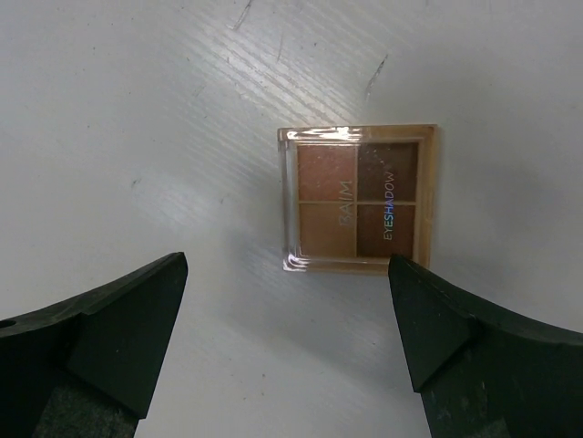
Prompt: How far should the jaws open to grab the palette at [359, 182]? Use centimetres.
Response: The width of the palette at [359, 182] is 6.7 cm.

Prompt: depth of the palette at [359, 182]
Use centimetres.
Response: The depth of the palette at [359, 182] is 16.1 cm.

